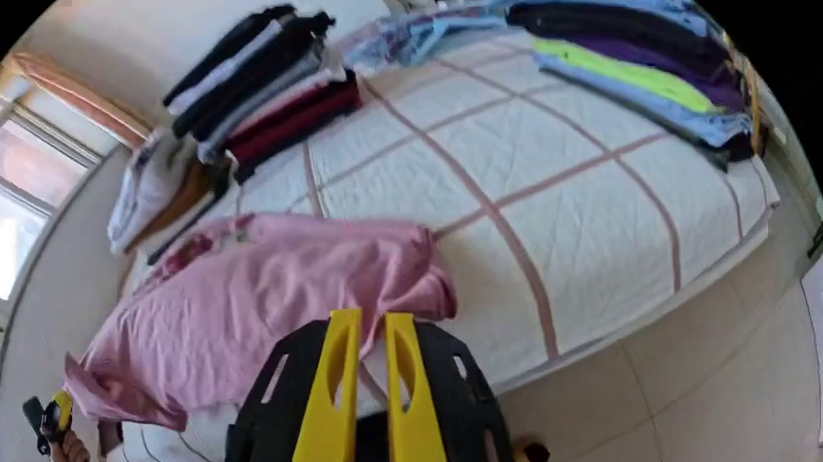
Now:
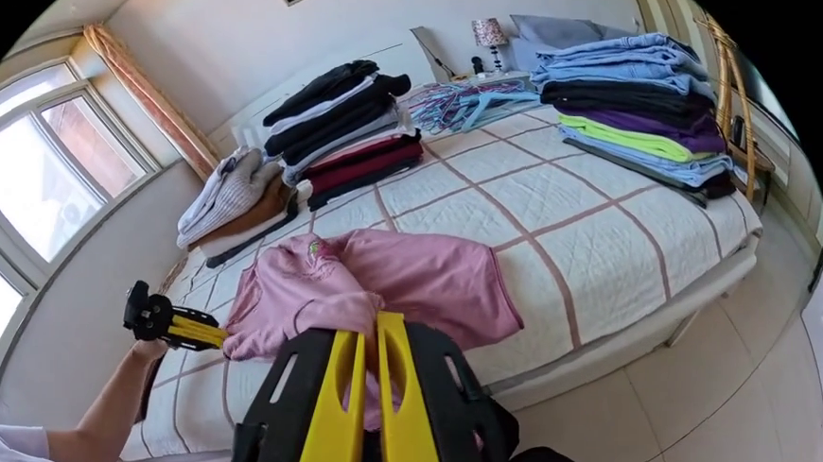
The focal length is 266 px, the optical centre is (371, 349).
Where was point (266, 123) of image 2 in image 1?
[166, 103]
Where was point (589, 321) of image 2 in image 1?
[572, 326]
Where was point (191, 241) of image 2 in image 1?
[125, 245]
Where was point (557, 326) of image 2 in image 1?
[526, 336]
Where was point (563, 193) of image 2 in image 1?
[541, 140]
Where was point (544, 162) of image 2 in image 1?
[514, 97]
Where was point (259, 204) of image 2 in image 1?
[182, 191]
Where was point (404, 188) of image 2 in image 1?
[336, 145]
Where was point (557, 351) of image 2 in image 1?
[524, 364]
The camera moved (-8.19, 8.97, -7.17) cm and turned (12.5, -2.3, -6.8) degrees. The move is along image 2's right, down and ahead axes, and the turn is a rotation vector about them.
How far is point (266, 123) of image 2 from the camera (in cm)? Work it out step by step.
Match in image 1: (166, 103)
Lens distortion: too large to triangulate
Depth ≈ 47.9 cm
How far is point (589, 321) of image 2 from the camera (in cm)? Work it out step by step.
Match in image 1: (572, 326)
Lens distortion: too large to triangulate
Depth ≈ 29.0 cm
